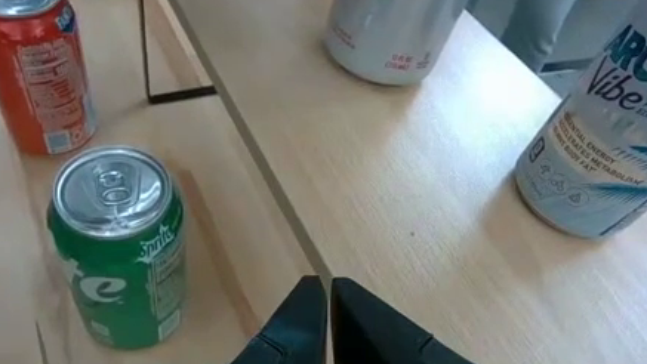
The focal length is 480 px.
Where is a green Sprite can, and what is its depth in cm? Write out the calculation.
Position in the image: (114, 210)
Edge pixels: (64, 267), (183, 225)
Size in the image = sqrt((183 - 64)**2 + (267 - 225)**2) = 126 px
True size ~ 5.7 cm
Depth = focal length * true size / size in the image = 480 * 5.7 / 126 = 21.7 cm
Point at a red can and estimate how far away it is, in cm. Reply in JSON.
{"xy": [19, 14], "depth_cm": 28.8}
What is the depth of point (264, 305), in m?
0.333
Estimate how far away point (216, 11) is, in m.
0.281
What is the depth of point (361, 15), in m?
0.240
